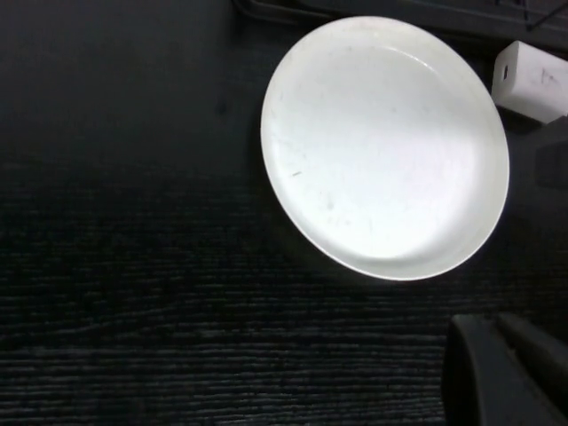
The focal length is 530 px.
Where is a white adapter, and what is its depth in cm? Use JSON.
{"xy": [532, 77], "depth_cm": 42.6}
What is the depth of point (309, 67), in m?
0.396
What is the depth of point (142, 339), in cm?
32.7
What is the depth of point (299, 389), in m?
0.346
